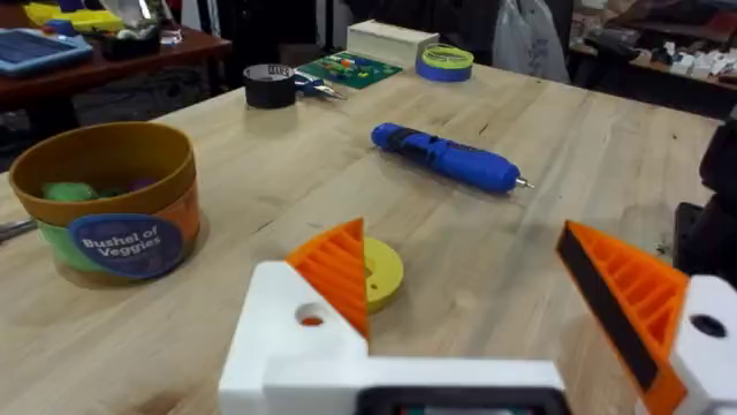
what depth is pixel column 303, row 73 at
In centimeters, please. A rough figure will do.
Pixel column 303, row 73 appears at a camera distance of 87 cm.
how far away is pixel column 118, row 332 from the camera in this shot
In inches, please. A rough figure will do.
Measured from the camera, pixel column 118, row 332 is 13 in away.
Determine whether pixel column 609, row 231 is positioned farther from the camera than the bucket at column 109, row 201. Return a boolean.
True
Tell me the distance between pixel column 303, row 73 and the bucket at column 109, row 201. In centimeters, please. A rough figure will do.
The vector from pixel column 303, row 73 to the bucket at column 109, row 201 has a length of 62 cm.
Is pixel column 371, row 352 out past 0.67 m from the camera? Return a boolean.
False
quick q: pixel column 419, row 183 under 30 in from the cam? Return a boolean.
True
